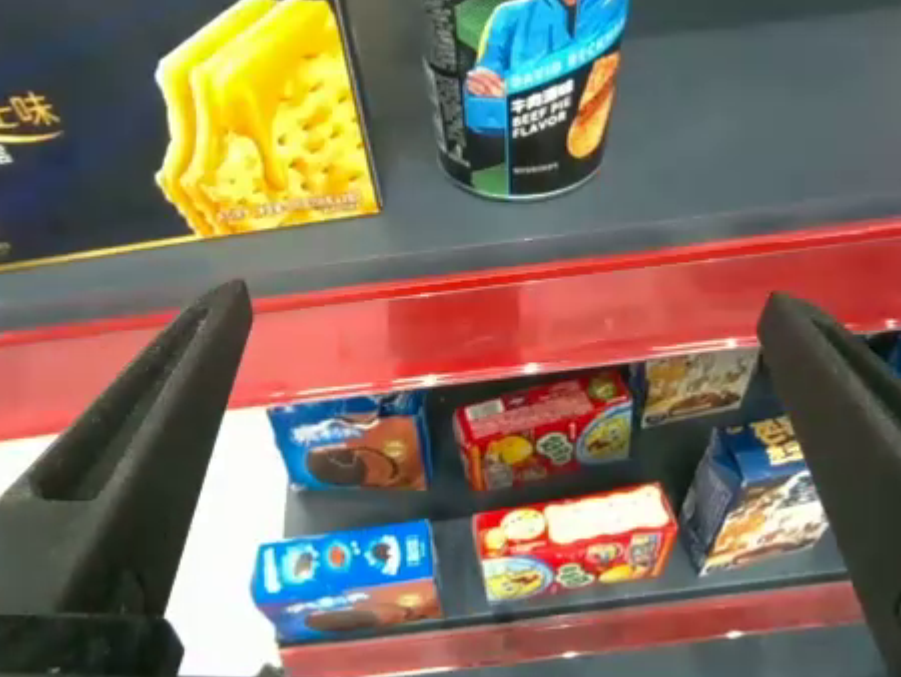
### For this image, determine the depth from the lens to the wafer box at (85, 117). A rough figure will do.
about 23 cm

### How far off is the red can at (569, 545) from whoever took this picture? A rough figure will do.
about 52 cm

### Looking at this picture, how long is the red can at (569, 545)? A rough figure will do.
about 16 cm

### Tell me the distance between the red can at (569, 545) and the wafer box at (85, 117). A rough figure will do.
about 44 cm

